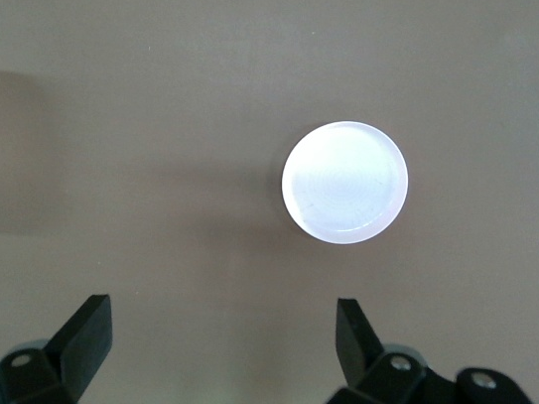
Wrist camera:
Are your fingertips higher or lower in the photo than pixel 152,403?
higher
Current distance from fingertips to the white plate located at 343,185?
44.1 centimeters
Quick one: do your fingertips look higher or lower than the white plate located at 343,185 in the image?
lower
